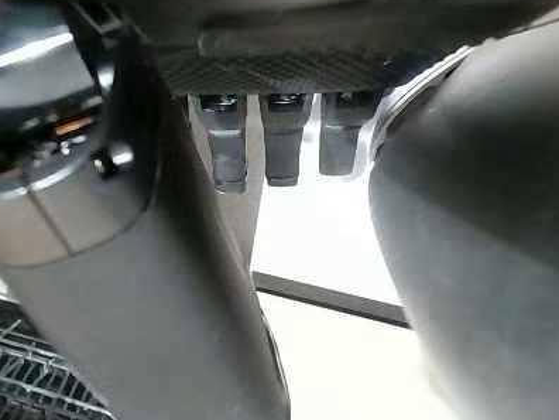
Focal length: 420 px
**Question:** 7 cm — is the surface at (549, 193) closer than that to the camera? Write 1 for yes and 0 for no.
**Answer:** 0

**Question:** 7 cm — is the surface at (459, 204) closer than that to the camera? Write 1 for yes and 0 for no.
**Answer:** 0

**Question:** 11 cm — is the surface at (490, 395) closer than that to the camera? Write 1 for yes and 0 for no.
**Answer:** 1

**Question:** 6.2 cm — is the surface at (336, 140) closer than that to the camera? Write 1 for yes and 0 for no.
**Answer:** 0

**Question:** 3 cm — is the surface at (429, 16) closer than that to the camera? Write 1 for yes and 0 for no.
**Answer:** 0

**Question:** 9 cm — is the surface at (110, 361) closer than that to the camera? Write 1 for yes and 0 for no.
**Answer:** 1

